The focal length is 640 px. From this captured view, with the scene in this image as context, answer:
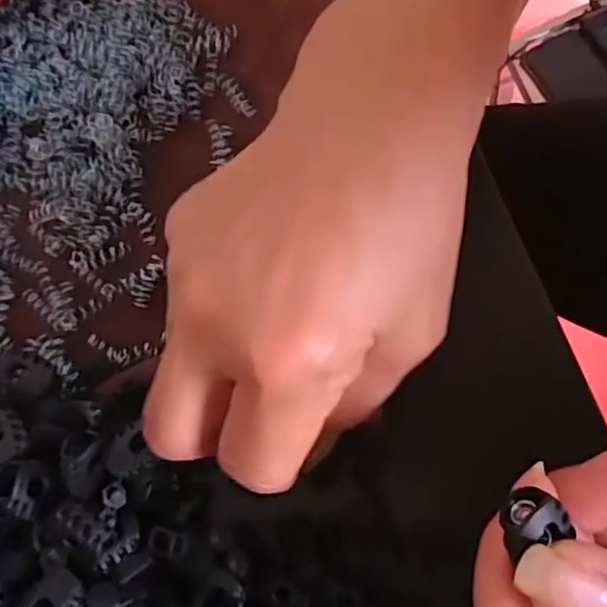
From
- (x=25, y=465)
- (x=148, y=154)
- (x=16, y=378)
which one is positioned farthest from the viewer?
(x=148, y=154)

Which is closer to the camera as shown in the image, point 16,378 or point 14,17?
point 16,378

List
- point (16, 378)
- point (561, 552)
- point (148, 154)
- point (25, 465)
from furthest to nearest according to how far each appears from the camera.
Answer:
point (148, 154) → point (16, 378) → point (25, 465) → point (561, 552)

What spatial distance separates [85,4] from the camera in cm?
28.9

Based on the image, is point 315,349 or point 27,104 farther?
point 27,104

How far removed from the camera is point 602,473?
0.554ft

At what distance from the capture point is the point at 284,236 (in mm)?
160

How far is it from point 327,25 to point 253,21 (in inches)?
4.37

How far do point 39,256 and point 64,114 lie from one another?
0.201ft

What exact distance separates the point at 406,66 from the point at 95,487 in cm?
17.1

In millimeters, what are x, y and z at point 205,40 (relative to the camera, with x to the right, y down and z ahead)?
(-44, -118, 281)

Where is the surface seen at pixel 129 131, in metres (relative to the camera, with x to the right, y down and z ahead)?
(-0.074, -0.074, 0.273)

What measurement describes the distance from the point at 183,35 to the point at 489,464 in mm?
222

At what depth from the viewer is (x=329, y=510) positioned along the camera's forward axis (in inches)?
9.06

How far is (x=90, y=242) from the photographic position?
0.890ft

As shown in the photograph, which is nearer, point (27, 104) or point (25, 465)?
point (25, 465)

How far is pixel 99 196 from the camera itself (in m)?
0.273

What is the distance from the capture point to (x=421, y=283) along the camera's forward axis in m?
0.163

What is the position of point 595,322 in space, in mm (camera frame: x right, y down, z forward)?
(225, 14, 478)

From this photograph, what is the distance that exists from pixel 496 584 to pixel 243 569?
9.6 centimetres

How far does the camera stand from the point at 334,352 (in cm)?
15.2

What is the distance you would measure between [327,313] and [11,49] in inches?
8.91

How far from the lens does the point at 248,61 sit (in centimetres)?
27.6
